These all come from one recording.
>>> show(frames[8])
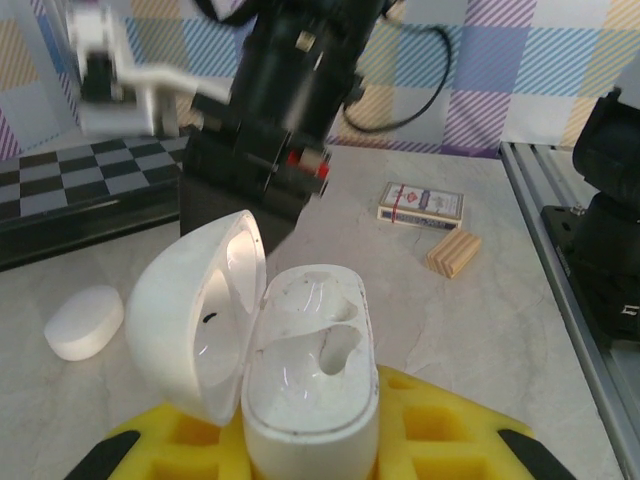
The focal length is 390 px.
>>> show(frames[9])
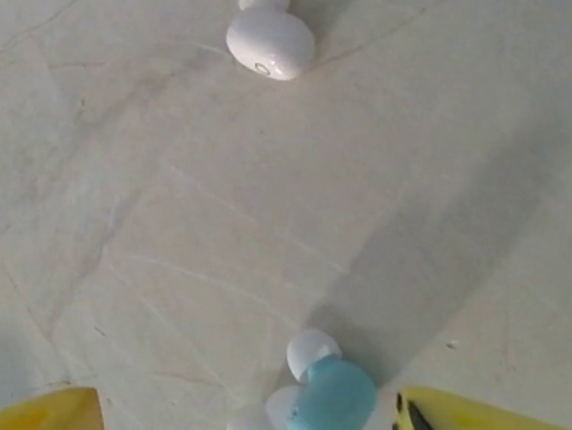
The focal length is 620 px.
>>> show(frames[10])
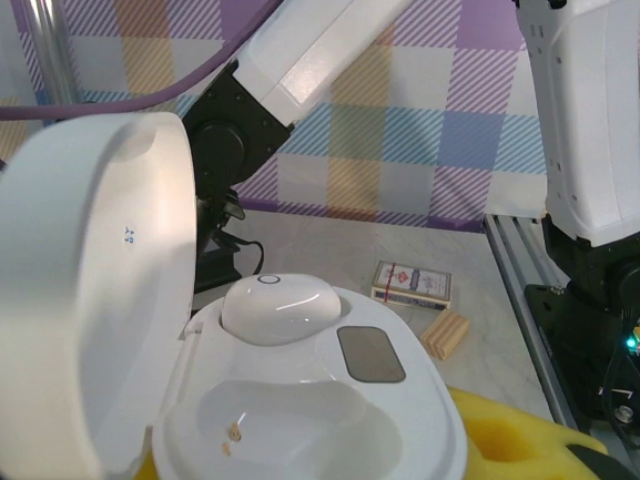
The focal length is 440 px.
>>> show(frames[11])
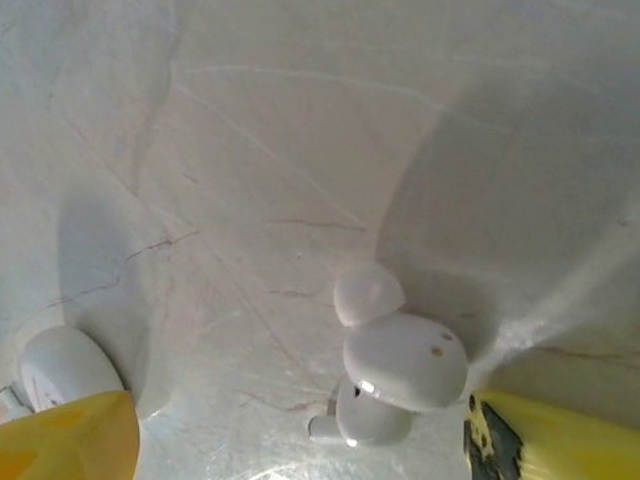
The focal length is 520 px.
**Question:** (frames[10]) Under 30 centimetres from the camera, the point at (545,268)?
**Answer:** no

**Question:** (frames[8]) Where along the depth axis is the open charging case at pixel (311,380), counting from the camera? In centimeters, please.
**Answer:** around 6 centimetres

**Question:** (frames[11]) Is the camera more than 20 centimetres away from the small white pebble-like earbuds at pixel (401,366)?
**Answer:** no

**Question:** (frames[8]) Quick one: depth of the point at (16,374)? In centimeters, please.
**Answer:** around 27 centimetres

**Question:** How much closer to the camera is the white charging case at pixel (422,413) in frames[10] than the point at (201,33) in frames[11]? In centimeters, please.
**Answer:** 4 centimetres

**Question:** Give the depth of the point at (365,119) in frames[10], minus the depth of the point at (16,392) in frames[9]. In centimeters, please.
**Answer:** 48 centimetres

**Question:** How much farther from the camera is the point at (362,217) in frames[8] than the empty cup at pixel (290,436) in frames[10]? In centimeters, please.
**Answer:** 39 centimetres

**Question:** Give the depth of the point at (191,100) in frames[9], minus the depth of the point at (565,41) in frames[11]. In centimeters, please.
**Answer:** 10 centimetres

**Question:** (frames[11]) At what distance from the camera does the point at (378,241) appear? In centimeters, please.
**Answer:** around 9 centimetres

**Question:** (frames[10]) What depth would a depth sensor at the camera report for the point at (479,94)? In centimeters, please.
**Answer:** around 65 centimetres

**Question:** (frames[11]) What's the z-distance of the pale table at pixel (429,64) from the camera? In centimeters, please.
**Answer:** around 8 centimetres

